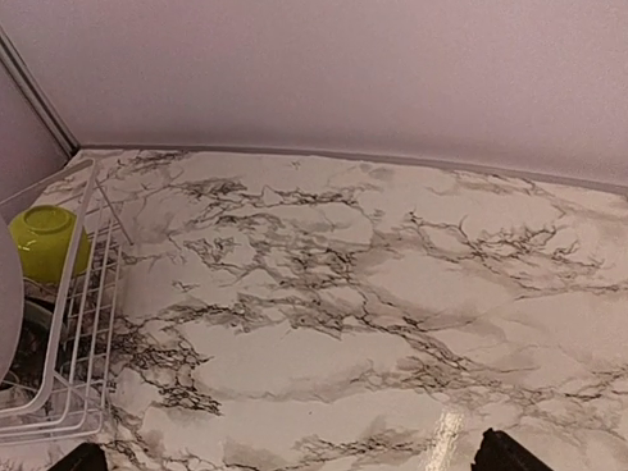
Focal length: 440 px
How far from the camera would you say pixel 262,431 is?
[A] 12.9 inches
[B] 6.3 inches
[C] 3.1 inches
[D] 26.6 inches
[A]
Give me the range from the camera to pixel 578,353.
[A] 7.9 inches
[B] 5.3 inches
[C] 17.7 inches
[D] 11.8 inches
[D]
Tell me how far into the scene pixel 133,364 sits, measured from the camera.
[A] 15.8 inches
[B] 9.5 inches
[A]
How far does the camera sit from pixel 458,246?
[A] 15.7 inches
[B] 9.4 inches
[C] 5.6 inches
[D] 3.3 inches
[A]
Which of pixel 400,18 or pixel 381,465 is the shorter distance from the camera?
[A] pixel 381,465
[B] pixel 400,18
[A]
